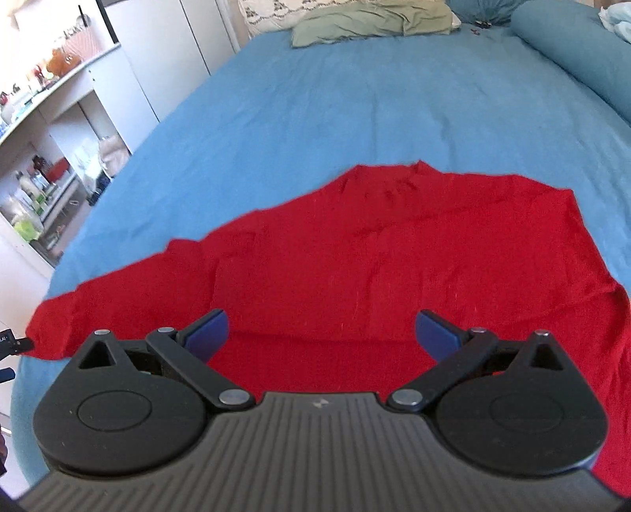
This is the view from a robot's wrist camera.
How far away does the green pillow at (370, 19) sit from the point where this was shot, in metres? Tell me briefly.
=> The green pillow at (370, 19) is at a depth of 0.841 metres.
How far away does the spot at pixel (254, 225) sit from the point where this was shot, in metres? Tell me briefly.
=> The spot at pixel (254, 225) is at a depth of 0.331 metres.
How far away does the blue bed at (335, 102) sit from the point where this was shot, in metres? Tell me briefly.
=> The blue bed at (335, 102) is at a depth of 0.552 metres.
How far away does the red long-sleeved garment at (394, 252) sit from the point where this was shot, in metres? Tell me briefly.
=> The red long-sleeved garment at (394, 252) is at a depth of 0.273 metres.
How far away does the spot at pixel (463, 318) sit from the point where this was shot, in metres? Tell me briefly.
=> The spot at pixel (463, 318) is at a depth of 0.217 metres.
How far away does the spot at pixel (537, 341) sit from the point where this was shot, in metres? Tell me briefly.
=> The spot at pixel (537, 341) is at a depth of 0.072 metres.
